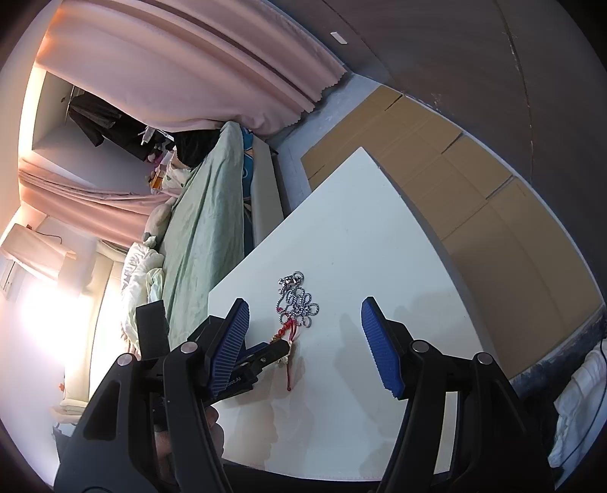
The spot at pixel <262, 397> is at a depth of 0.26 m.
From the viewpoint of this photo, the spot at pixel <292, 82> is 1.27 m away.
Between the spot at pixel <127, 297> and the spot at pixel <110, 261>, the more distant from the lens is the spot at pixel <110, 261>.
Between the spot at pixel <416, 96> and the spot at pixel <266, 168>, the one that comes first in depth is the spot at pixel <416, 96>.
